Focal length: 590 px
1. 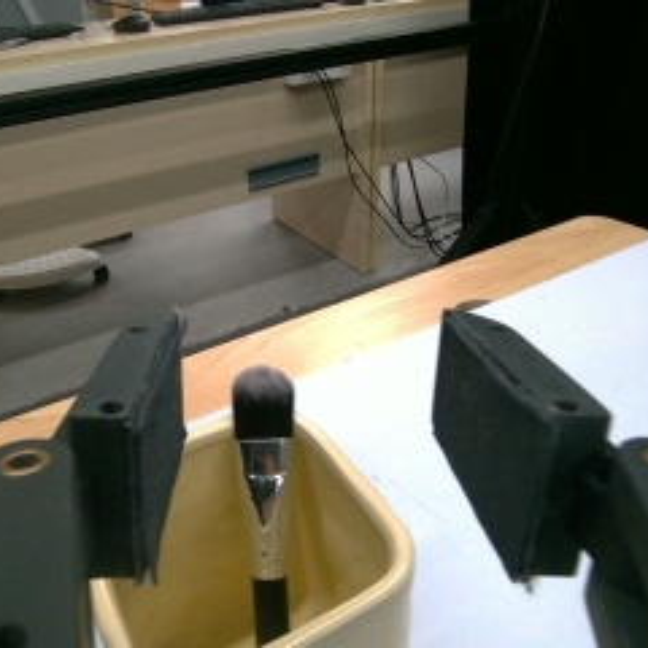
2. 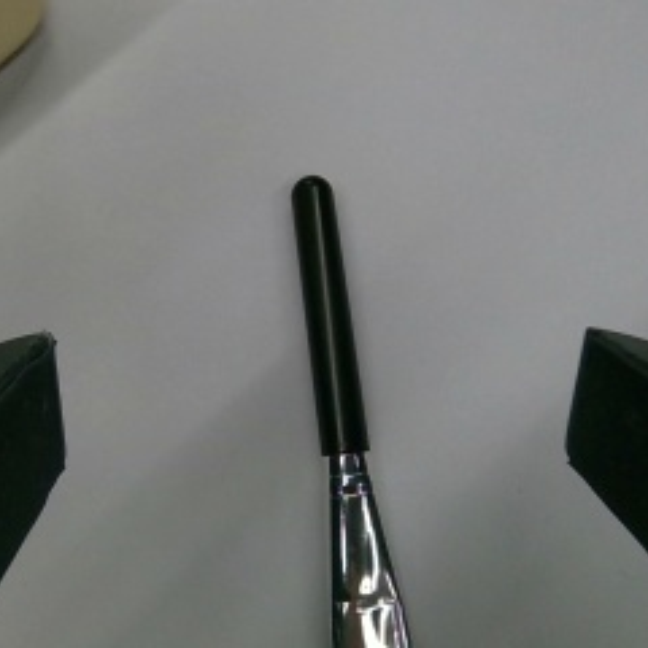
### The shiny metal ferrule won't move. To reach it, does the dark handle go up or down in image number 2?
down

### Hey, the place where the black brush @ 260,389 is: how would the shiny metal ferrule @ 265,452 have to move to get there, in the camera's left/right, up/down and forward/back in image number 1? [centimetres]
0.2 centimetres to the left / 2.0 centimetres up / 0.1 centimetres forward

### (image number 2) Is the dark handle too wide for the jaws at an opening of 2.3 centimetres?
no

